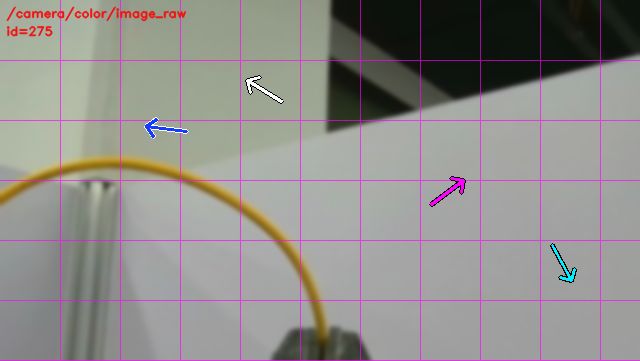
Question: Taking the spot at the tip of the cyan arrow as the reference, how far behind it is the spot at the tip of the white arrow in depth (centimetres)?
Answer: It's 103.7 centimeters deeper.

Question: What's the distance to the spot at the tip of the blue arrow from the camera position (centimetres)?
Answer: Close to 133.0 centimeters.

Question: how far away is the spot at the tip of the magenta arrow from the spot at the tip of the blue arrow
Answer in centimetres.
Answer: About 86.8 centimeters, straight-line.

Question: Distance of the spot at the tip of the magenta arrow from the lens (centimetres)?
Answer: It's 57.5 centimeters away.

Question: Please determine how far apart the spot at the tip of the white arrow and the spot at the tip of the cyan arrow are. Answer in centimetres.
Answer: They're about 111.7 centimeters apart.

